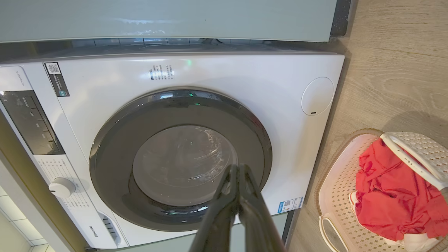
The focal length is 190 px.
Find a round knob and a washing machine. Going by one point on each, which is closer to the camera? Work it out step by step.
Round knob: pixel (62, 186), depth ~ 46.1 cm
Washing machine: pixel (134, 118), depth ~ 40.8 cm
Depths: 40.8 < 46.1
Closer: washing machine
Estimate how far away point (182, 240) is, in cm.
71.1
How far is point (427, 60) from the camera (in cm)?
35.9
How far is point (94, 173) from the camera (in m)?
0.449
